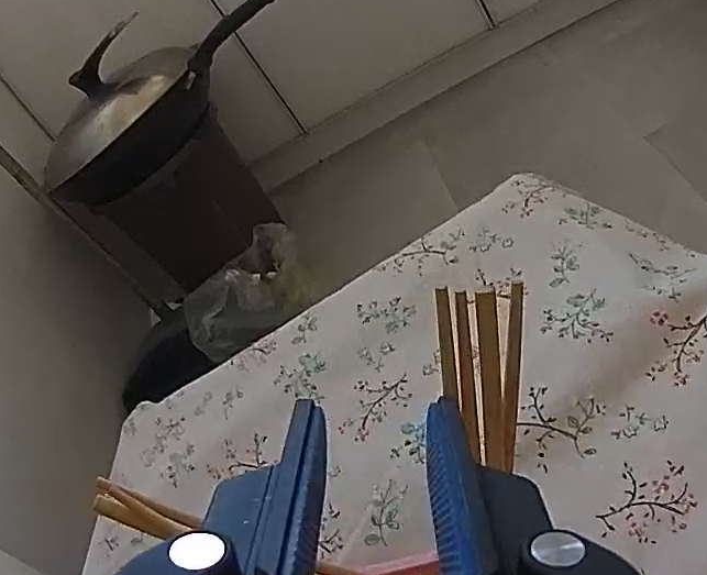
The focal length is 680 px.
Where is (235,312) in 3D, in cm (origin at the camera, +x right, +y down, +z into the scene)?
(-15.7, 3.4, 89.8)

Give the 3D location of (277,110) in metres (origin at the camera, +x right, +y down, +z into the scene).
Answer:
(-0.143, -0.330, 1.235)

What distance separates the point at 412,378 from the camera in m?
0.49

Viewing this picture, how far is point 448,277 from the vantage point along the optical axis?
1.736 feet

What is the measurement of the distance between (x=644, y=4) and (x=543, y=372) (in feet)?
3.44

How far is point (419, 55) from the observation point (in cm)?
121.1

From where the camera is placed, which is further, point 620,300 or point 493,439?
point 620,300

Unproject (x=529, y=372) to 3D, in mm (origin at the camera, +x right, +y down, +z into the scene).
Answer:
(115, 56, 432)

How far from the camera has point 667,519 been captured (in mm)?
327

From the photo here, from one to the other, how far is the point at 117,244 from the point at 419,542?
773 mm

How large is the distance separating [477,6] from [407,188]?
1.226 feet

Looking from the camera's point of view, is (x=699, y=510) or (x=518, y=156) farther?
(x=518, y=156)

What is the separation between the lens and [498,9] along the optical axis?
1.17m

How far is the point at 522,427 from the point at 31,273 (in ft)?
2.71

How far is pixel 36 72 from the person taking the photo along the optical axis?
1088 mm

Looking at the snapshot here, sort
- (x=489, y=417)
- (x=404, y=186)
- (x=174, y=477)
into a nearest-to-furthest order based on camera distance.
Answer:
(x=489, y=417) → (x=174, y=477) → (x=404, y=186)

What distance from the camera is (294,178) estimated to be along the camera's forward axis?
4.397 ft

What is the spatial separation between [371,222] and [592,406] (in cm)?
77.5

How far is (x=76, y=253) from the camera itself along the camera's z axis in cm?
110.6

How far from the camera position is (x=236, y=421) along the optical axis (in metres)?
0.54

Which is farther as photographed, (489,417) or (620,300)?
(620,300)

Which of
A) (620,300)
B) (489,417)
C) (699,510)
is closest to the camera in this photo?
(489,417)

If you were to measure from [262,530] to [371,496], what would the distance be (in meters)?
0.36
